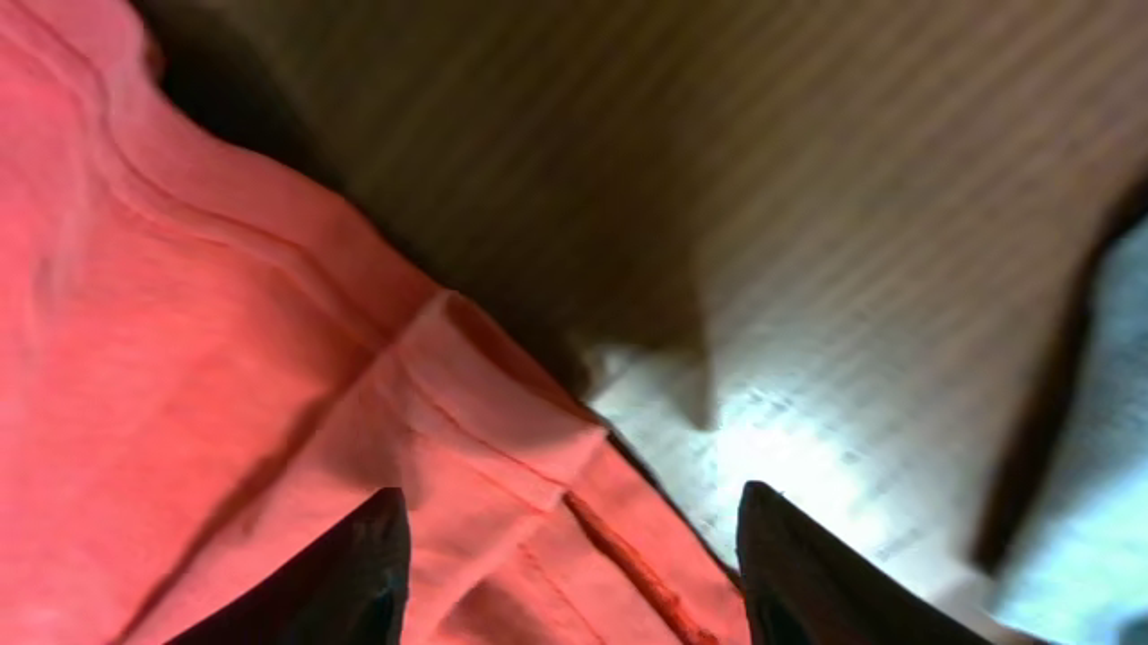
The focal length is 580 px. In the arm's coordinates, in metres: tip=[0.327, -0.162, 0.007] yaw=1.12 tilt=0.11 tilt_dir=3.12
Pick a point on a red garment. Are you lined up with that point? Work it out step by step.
Red garment: at (248, 373)
Spot straight below the gripper: (570, 499)
Offset right in the image ≈ -0.060 m
Offset up in the image ≈ 0.019 m
Image right, in the arm's axes = (cos(yaw), sin(yaw)) = (cos(1.12), sin(1.12)) = (0.436, 0.900)
Image up, in the arm's axes = (-sin(yaw), cos(yaw)) = (-0.900, 0.436)
Move = offset right × image right + offset up × image up = -0.060 × (0.436, 0.900) + 0.019 × (-0.900, 0.436) = (-0.043, -0.046) m
Goal = tip + move = (0.327, -0.162) + (-0.043, -0.046) = (0.284, -0.208) m
Length of the move = √((-0.043)² + (-0.046)²) = 0.063 m
Lined up (within 0.02 m)? 0.063 ≥ 0.02, so no
